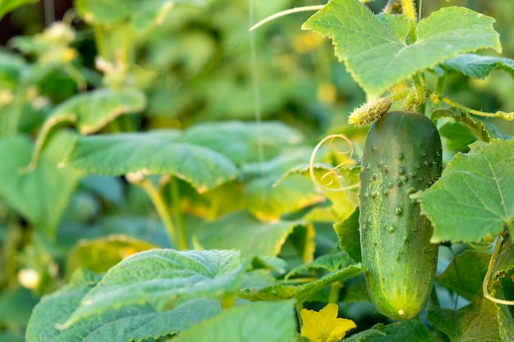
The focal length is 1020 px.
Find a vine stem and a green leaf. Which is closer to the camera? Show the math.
Vine stem: at (472, 111), depth: about 53.8 cm
Green leaf: at (162, 280), depth: about 46.6 cm
Comparison: 46.6 < 53.8
Closer: green leaf
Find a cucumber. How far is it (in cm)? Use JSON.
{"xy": [398, 213], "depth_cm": 51.9}
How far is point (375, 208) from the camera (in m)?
0.530
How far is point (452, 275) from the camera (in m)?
0.605
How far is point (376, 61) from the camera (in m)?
0.468
